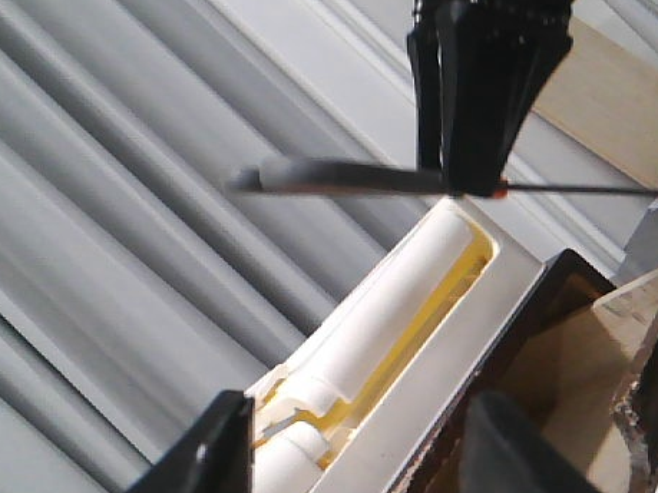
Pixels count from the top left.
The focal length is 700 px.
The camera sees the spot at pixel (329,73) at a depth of 119 cm.
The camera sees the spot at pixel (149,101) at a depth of 106 cm.
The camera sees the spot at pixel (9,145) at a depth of 96 cm.
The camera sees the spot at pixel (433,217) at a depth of 41 cm.
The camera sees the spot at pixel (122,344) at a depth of 88 cm.
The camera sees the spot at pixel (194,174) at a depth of 101 cm.
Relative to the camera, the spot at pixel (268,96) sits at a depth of 113 cm.
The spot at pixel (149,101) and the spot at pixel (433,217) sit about 75 cm from each other.
